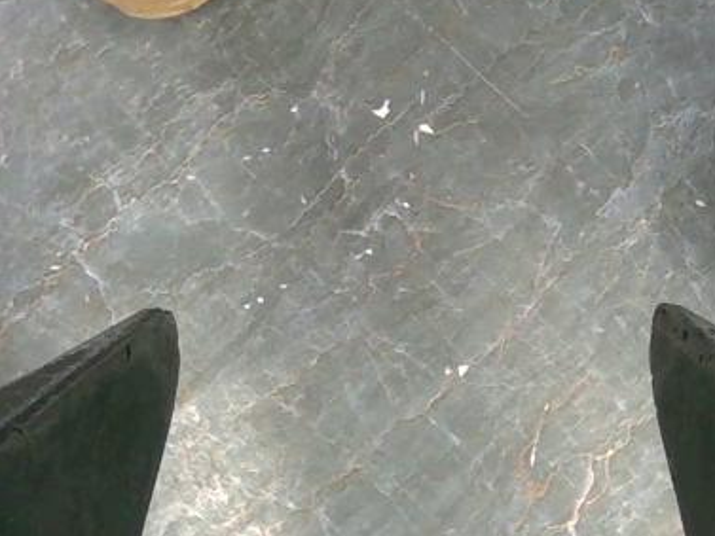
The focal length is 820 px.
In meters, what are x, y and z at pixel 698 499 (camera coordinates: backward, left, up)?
(-0.122, -0.051, -0.035)

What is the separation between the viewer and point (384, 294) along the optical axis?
0.431 meters

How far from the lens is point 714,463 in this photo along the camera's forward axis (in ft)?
0.376

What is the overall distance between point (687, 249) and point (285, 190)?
222mm

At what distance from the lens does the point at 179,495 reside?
0.421 metres

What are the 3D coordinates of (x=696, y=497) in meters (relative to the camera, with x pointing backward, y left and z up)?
(-0.122, -0.051, -0.035)

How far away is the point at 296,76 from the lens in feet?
1.417

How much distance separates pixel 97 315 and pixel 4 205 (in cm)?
7.2

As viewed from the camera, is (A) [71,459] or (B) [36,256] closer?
(A) [71,459]

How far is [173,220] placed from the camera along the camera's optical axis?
1.396 feet

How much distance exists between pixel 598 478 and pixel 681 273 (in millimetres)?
120

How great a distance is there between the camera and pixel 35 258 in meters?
0.421

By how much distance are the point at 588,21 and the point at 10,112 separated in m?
0.310

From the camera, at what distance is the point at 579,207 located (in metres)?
0.439

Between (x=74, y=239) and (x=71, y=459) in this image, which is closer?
(x=71, y=459)

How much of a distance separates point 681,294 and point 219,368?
0.251 meters

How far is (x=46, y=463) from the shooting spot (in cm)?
10.1

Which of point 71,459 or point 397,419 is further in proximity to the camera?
point 397,419

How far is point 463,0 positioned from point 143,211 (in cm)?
20.4

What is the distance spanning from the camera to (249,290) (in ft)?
1.399

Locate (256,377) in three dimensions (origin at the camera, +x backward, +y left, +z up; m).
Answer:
(-0.425, 0.050, -0.055)
